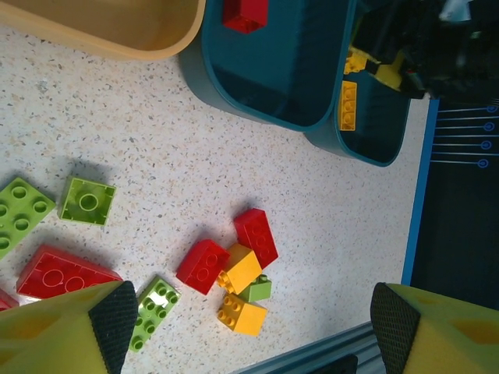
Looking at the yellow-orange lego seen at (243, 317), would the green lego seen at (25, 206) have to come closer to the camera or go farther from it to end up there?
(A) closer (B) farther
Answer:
(B)
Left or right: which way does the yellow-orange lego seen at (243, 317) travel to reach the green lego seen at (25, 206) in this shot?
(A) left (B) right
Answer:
(A)
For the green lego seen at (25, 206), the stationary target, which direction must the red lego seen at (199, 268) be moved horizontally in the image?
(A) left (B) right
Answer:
(A)
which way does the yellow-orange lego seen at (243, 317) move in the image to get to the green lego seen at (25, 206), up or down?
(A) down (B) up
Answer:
(B)
